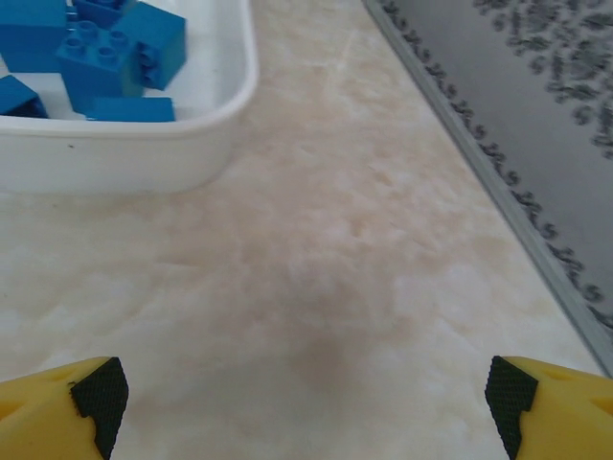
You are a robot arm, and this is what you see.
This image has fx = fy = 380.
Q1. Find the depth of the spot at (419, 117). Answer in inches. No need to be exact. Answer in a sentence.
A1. The spot at (419, 117) lies at roughly 12 inches from the camera.

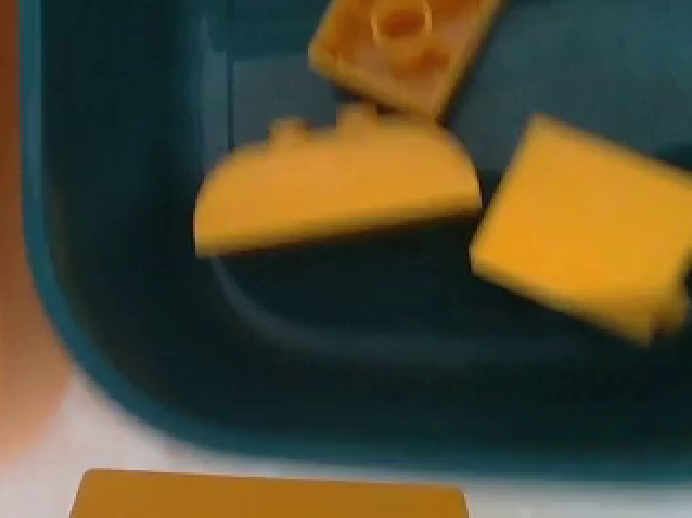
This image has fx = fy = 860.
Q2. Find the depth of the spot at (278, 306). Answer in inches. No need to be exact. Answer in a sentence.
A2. The spot at (278, 306) lies at roughly 9 inches from the camera.

